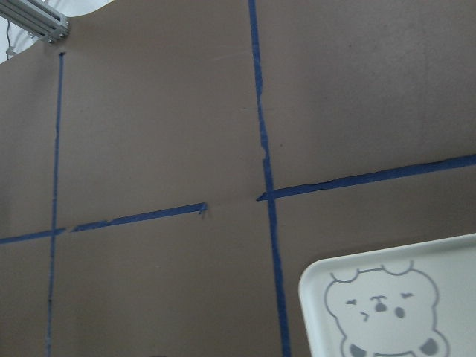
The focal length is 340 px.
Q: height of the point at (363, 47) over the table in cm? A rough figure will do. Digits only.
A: 0
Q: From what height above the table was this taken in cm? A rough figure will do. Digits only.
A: 37
